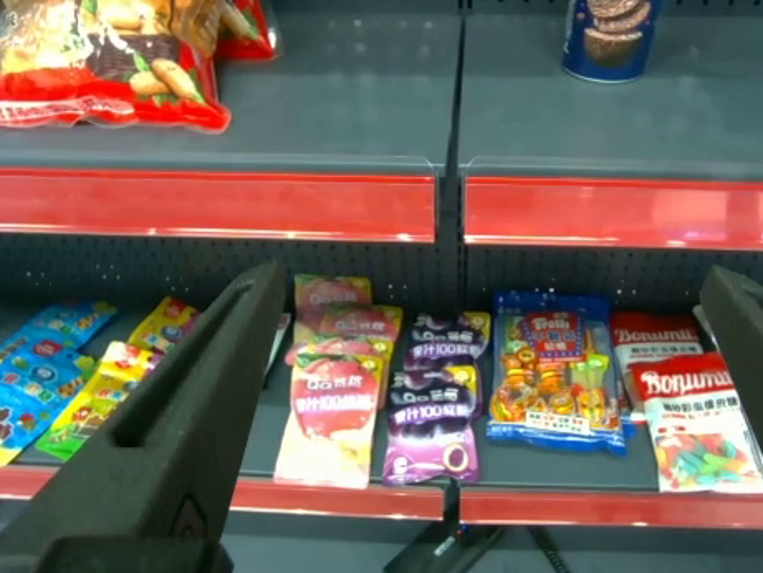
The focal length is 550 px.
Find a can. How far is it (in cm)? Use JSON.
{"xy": [619, 57], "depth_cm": 40.2}
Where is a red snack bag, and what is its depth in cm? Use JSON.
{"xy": [98, 60], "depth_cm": 35.4}
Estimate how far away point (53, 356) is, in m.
0.708
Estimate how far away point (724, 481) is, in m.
0.609
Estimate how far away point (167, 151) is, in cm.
33.7
